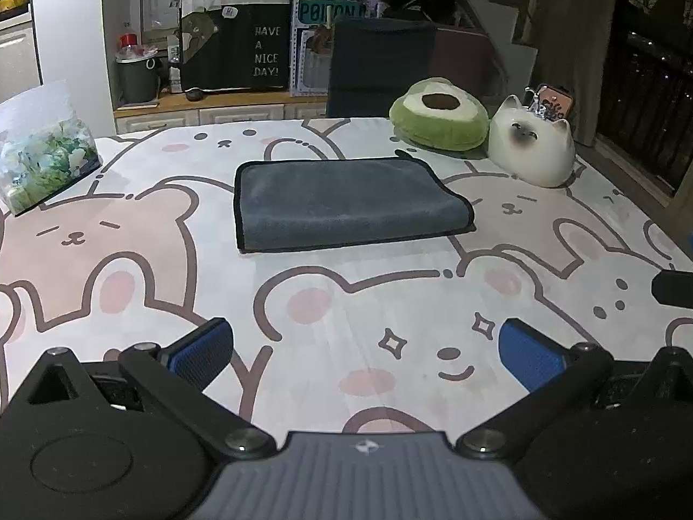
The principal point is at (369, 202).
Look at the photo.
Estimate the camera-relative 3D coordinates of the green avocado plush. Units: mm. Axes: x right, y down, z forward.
(121, -190, 653)

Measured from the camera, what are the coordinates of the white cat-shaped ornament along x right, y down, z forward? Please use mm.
(280, -132, 625)

